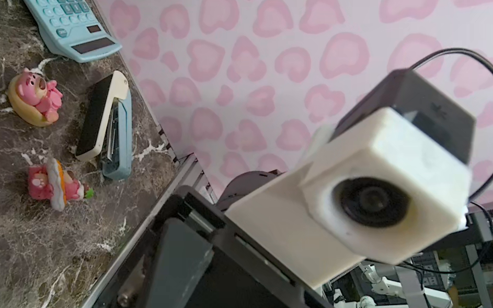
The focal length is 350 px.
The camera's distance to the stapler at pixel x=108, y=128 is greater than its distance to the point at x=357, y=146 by 36.3 centimeters.
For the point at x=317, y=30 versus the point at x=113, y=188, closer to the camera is the point at x=113, y=188.
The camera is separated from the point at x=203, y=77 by 70.6 centimeters.
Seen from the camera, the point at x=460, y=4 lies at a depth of 61.8 centimeters.
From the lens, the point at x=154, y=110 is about 74.0 centimeters away.
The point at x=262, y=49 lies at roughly 67.5 centimeters from the camera.
